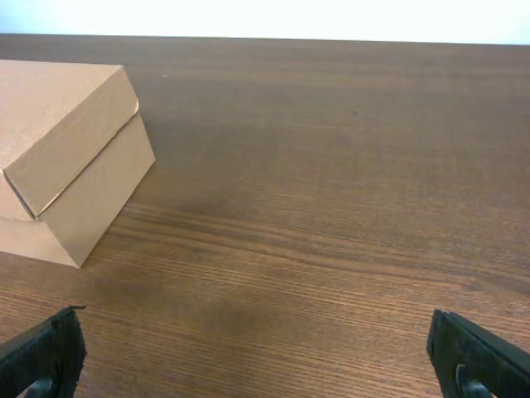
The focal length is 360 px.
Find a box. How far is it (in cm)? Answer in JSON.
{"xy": [33, 158], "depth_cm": 21.9}
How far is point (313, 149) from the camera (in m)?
0.361
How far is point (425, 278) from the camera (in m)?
0.250
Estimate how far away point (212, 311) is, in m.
0.242
